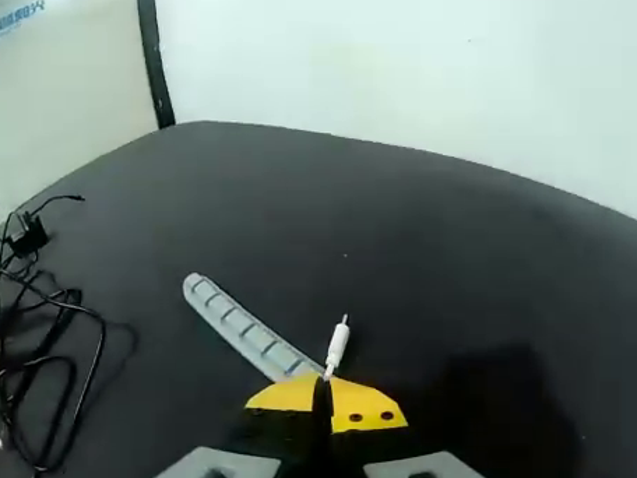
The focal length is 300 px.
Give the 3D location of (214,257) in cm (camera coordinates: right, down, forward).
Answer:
(-8.0, 1.4, 21.6)

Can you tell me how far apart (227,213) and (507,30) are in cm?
35.8

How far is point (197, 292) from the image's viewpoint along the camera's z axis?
6.69 inches

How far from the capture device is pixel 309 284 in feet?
0.603

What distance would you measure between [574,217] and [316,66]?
0.405 metres

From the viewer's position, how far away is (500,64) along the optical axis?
23.8 cm

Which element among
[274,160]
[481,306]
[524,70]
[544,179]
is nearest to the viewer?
[481,306]

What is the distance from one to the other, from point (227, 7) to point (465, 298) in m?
0.627

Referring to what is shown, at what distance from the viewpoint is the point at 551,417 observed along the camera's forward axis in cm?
8.7

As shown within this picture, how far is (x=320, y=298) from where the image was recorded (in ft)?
0.569

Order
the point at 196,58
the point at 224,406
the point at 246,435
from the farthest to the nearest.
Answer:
the point at 196,58 → the point at 224,406 → the point at 246,435

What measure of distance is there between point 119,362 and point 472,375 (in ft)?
0.657

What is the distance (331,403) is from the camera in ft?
0.289

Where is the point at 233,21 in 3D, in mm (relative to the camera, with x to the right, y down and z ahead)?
(-169, -424, 443)

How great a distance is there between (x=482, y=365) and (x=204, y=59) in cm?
73.2

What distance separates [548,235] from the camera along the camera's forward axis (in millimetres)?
194

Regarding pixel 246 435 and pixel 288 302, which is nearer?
pixel 246 435

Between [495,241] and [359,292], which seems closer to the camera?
[359,292]

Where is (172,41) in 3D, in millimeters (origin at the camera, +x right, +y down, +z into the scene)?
(-399, -533, 590)

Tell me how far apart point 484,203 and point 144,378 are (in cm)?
29.8

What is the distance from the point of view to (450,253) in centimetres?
19.3

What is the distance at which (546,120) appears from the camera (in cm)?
23.4
